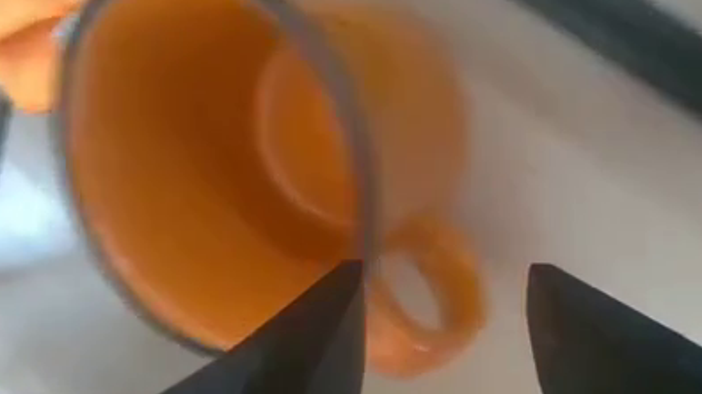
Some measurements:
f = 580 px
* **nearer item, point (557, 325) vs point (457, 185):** point (557, 325)
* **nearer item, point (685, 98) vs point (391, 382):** point (685, 98)
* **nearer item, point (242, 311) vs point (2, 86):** point (242, 311)
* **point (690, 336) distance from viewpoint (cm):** 19
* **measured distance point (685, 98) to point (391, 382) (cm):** 17
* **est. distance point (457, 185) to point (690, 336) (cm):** 10
